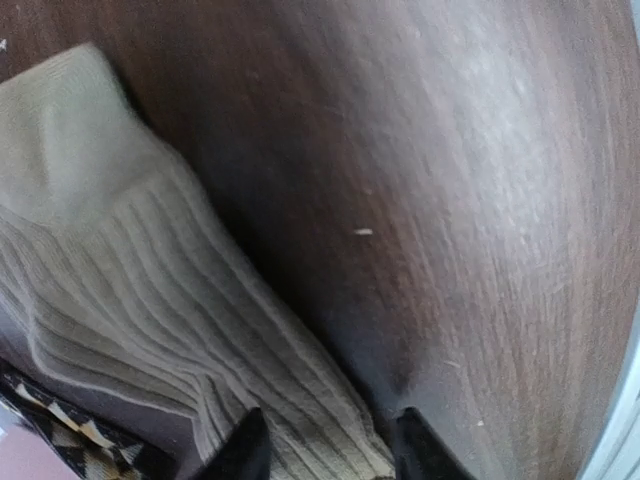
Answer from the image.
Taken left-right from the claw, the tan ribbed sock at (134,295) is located 5.0 centimetres to the left.
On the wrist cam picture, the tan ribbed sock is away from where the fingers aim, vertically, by 4.5 centimetres up.
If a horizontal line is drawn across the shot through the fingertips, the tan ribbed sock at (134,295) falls above it.
